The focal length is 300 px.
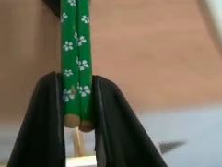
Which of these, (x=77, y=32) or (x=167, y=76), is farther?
(x=167, y=76)

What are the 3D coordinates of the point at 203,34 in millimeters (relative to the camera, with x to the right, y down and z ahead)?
(61, -33, 222)

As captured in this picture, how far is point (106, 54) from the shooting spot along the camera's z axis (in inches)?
7.95

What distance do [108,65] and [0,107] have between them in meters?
0.074

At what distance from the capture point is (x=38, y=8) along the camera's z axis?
206 millimetres

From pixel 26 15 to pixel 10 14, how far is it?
0.011 meters

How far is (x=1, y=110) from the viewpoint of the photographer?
0.176 metres

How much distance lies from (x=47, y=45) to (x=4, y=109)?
0.051 meters

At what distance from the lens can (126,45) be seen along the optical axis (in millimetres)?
208

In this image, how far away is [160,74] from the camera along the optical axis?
0.204 meters

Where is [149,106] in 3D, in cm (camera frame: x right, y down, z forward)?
(2.3, 1.5, 19.5)

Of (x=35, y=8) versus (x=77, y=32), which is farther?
(x=35, y=8)

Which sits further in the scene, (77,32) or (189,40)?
(189,40)

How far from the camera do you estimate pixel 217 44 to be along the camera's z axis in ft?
0.723

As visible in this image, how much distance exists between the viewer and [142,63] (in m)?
0.204

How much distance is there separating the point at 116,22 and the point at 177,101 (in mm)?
67

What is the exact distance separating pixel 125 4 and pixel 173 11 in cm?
3.4

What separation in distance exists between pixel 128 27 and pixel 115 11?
0.052ft

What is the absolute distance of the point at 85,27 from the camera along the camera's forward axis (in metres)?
0.146

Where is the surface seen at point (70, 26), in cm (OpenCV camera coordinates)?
(-2.0, -2.7, 14.4)

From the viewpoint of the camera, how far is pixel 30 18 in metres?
0.202
